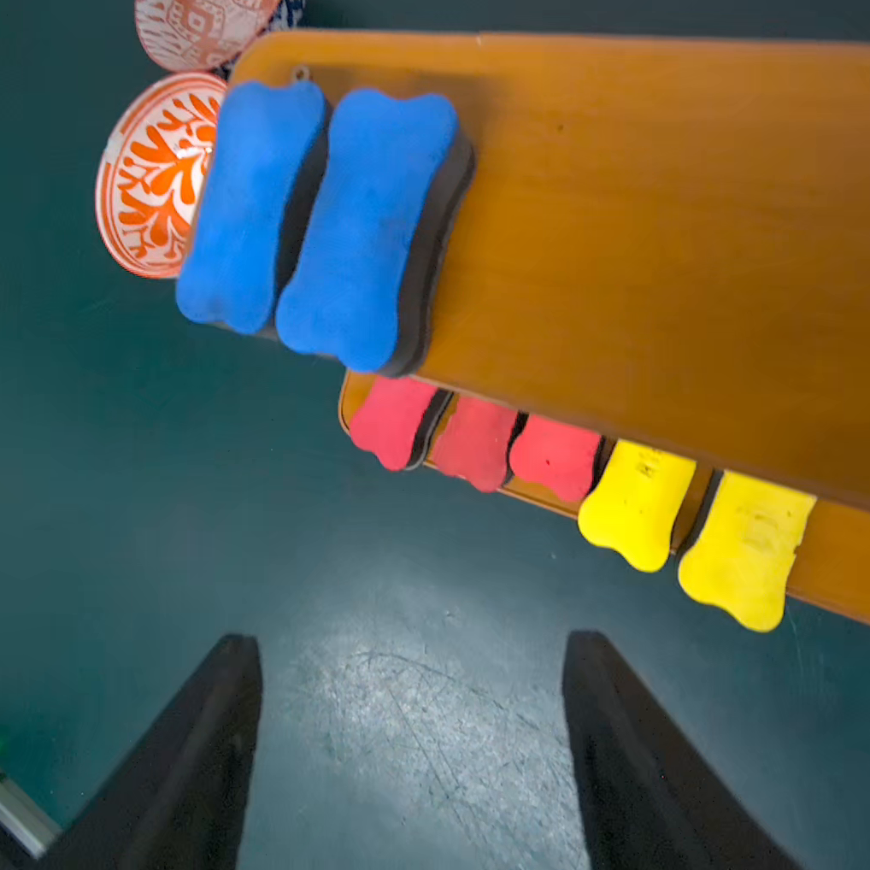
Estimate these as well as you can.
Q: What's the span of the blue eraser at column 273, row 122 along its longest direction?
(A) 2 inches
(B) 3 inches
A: (B)
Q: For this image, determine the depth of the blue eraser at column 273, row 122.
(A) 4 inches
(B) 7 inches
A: (B)
